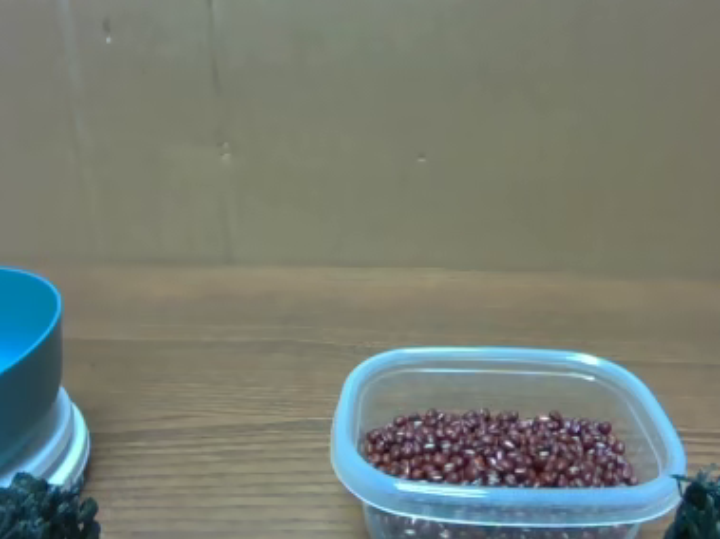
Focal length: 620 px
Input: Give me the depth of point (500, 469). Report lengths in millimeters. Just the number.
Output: 298
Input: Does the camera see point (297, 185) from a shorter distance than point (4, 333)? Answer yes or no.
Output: No.
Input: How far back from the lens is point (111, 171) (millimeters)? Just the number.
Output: 627
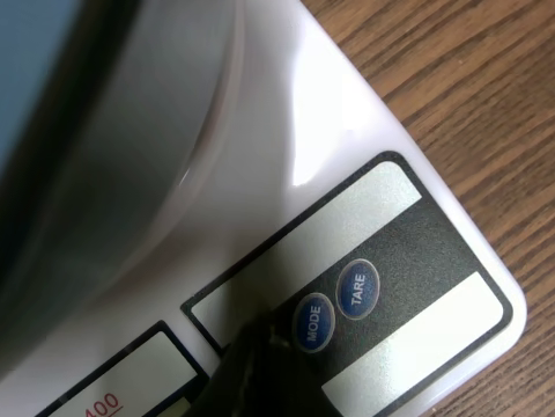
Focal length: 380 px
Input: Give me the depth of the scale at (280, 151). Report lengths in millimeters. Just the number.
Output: 96
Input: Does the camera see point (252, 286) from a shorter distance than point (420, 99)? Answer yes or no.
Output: Yes.
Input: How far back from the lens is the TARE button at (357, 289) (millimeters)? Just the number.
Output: 97
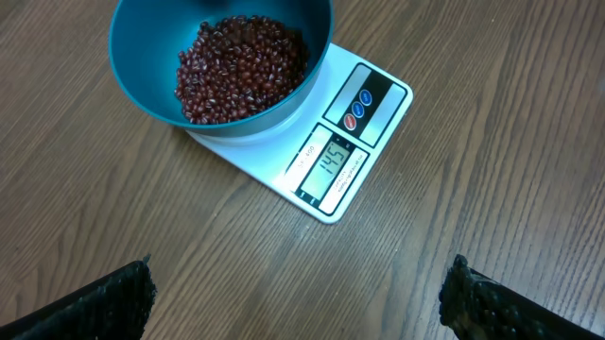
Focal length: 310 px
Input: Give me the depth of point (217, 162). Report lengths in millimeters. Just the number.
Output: 304
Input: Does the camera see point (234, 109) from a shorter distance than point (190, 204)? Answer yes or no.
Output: Yes.
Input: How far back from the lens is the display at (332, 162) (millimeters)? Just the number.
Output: 275
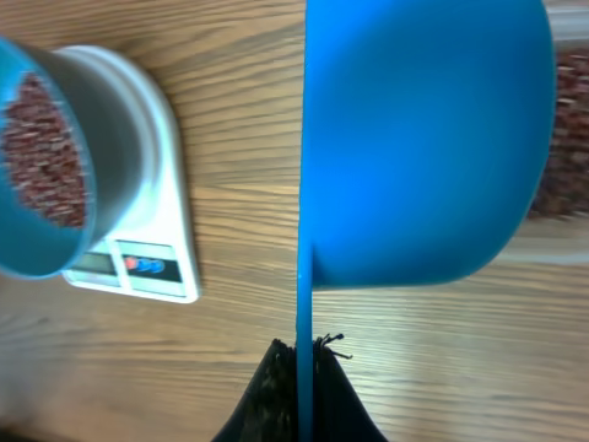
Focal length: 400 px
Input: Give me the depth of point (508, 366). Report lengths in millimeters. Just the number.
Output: 296
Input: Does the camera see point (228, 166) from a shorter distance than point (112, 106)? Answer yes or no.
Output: No.
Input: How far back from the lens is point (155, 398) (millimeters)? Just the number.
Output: 450
